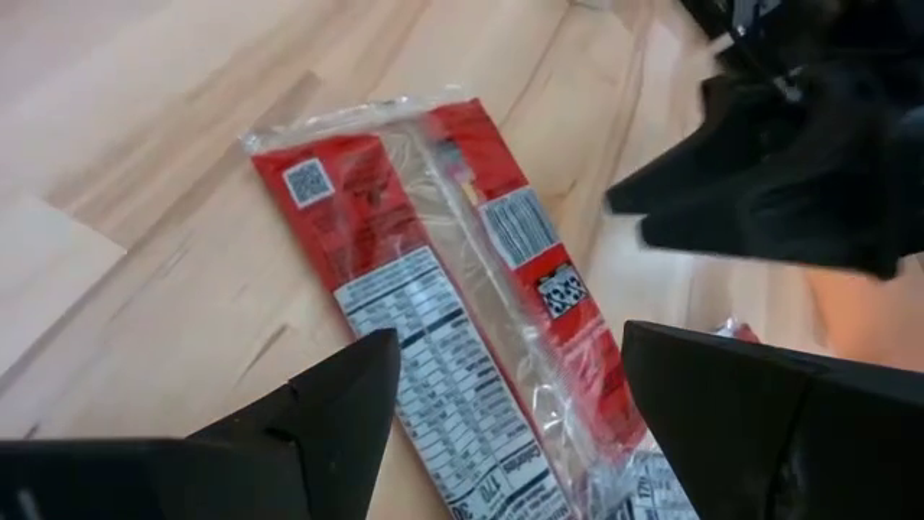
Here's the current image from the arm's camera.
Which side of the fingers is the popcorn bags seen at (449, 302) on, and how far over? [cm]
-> 1.7 cm to the left.
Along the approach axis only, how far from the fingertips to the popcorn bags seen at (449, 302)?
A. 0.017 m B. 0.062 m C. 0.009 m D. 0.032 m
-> B
